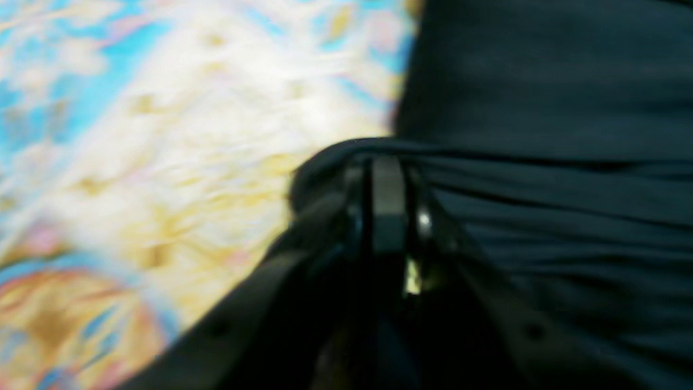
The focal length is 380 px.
Seen from the camera, the surface at x=80, y=51 lies at a depth of 14.1 centimeters.
The real-world distance between the surface at x=80, y=51 and the surface at x=400, y=116 is approximately 11.3 centimeters.
The estimated depth of the surface at x=596, y=150 from the camera is 11.5 centimeters.
The distance between the lens and the surface at x=101, y=0 is 14.4 centimeters.
The surface at x=101, y=0 lies at a distance from the surface at x=140, y=162 of about 6.1 centimeters.
In camera coordinates, the surface at x=400, y=116 has a depth of 12.2 centimeters.
Along the camera's viewing axis, the surface at x=509, y=116 is 11.9 centimeters out.
The distance from the camera to the surface at x=140, y=162 is 13.3 centimeters.
